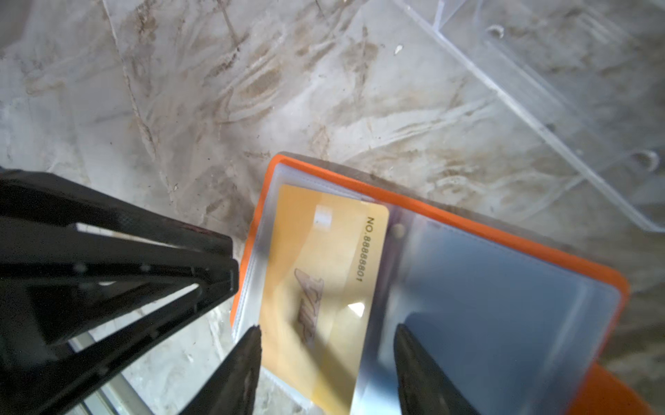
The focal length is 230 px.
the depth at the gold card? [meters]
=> 0.098 m.
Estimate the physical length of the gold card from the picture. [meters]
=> 0.082 m.
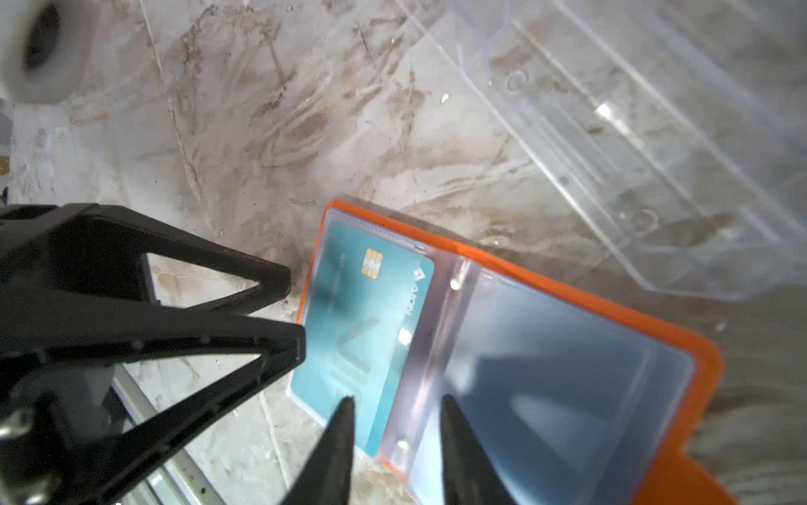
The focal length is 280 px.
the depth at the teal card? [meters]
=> 0.122 m.
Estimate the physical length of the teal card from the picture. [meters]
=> 0.085 m.
